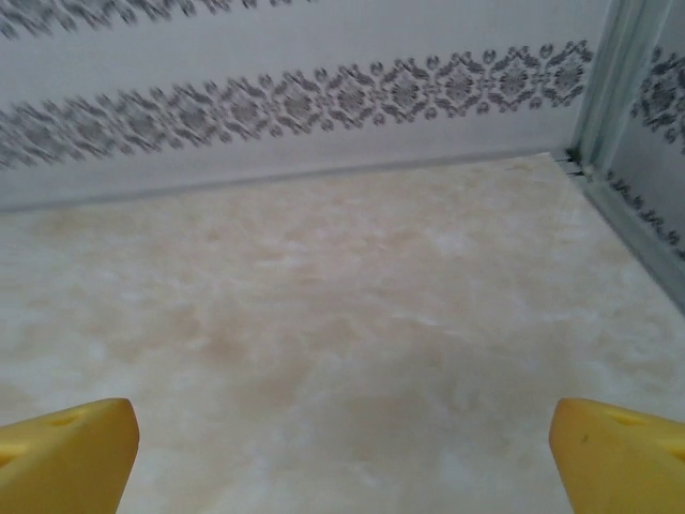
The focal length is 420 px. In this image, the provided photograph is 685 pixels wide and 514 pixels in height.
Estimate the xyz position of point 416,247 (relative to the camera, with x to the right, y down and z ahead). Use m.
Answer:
(0.067, -0.012, 0.384)

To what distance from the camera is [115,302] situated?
0.37 m

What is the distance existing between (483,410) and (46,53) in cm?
51.7

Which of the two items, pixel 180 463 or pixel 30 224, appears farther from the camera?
pixel 30 224

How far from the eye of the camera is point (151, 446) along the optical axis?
26.8 cm

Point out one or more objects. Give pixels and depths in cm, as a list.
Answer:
- wall (268, 139): 49.3 cm

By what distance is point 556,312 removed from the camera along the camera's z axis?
316mm

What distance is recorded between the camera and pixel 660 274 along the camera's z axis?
33.8cm

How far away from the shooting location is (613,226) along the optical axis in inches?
15.23

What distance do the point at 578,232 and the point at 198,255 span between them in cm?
35.3

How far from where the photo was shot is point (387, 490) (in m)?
0.24

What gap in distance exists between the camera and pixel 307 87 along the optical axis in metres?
0.46

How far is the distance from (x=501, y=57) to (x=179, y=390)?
0.45m

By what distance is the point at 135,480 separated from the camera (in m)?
0.25

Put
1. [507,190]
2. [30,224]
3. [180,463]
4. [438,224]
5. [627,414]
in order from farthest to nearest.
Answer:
[30,224]
[507,190]
[438,224]
[180,463]
[627,414]

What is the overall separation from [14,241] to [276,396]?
368 millimetres

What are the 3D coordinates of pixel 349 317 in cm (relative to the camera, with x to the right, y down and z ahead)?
(0.5, 4.4, 33.1)

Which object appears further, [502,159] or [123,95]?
[502,159]
